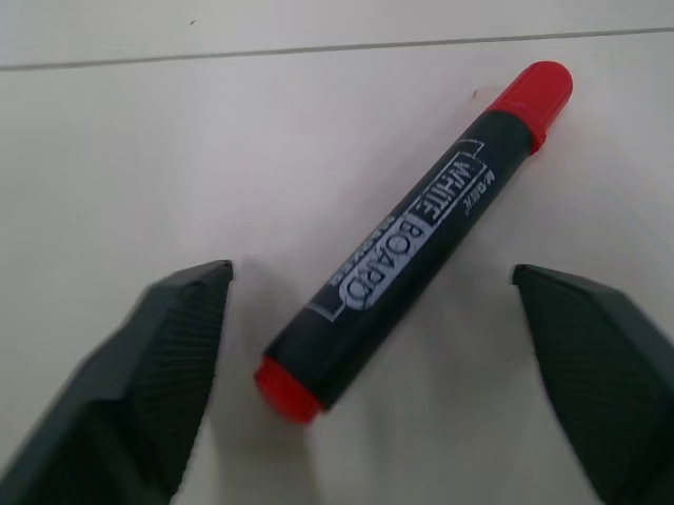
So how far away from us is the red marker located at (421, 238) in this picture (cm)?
about 9.7 cm
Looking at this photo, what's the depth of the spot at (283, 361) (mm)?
about 85 mm
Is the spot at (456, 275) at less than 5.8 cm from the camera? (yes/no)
no
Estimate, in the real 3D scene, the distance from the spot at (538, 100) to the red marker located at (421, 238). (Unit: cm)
about 5.9 cm
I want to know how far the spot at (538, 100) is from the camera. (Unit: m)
about 0.118 m
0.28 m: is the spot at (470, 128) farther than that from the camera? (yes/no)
no
